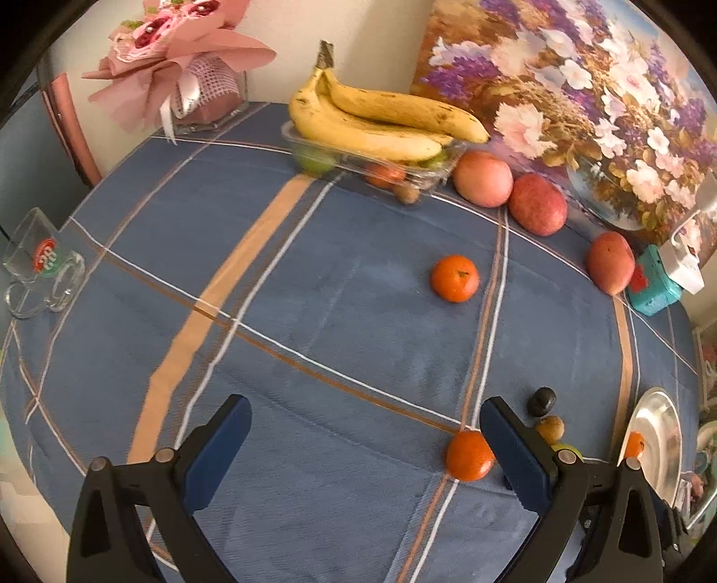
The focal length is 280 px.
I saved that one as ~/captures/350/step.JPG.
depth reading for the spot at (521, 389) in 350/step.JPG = 197 mm.
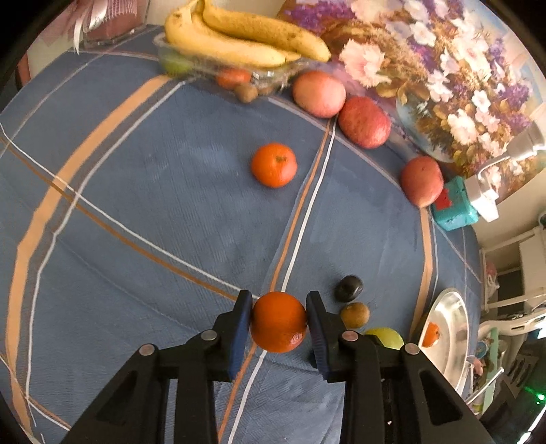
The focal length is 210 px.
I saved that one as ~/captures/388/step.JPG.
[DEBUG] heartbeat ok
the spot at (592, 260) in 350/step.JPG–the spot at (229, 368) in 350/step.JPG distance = 405 mm.
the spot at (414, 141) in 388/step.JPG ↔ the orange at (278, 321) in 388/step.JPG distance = 363 mm.
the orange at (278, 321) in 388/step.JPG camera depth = 100 mm.
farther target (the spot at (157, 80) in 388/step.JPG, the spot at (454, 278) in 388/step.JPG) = The spot at (454, 278) in 388/step.JPG.
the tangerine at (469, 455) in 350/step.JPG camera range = 147 mm.
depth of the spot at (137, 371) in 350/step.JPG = 169 mm.
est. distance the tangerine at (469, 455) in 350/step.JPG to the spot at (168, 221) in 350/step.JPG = 353 mm.
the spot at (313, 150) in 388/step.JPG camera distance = 218 mm.
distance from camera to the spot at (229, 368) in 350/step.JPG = 182 mm.
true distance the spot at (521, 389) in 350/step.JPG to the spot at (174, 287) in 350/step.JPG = 314 mm.
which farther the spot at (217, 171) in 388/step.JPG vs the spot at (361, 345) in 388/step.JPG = The spot at (217, 171) in 388/step.JPG.
